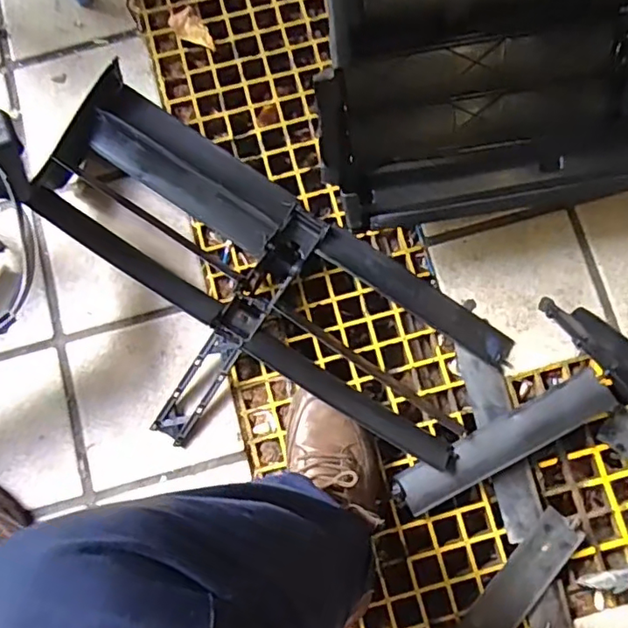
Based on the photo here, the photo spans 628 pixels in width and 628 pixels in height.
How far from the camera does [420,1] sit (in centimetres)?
60.0

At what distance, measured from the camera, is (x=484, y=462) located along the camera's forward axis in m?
0.70

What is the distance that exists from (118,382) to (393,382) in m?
0.36

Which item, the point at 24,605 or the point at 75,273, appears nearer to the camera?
the point at 24,605

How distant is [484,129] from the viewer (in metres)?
0.78

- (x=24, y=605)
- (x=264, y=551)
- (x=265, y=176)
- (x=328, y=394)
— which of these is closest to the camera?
(x=24, y=605)

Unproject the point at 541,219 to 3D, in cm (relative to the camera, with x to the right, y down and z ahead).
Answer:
(31.2, -12.9, 78.6)

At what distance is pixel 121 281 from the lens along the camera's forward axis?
0.80 m

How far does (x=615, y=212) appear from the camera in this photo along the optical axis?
79.2 centimetres

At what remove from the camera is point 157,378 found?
0.77 m

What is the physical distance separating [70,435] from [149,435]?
10.8 centimetres

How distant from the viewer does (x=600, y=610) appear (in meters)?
0.69

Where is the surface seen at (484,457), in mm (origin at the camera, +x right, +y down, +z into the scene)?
(210, 178, 704)

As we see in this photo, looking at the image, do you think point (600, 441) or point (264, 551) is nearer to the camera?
point (264, 551)

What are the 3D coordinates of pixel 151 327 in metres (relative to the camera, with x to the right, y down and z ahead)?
(-0.219, 0.019, 0.789)

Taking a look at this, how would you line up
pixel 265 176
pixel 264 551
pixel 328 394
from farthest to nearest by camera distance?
1. pixel 265 176
2. pixel 328 394
3. pixel 264 551

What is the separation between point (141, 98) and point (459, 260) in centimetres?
48.8

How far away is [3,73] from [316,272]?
1.821 feet

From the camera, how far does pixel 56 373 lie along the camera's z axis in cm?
78.3

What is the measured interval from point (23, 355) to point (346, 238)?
1.522 ft

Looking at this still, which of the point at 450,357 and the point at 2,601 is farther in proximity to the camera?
the point at 450,357

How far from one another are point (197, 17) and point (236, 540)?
2.644 ft

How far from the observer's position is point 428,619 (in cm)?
69.1
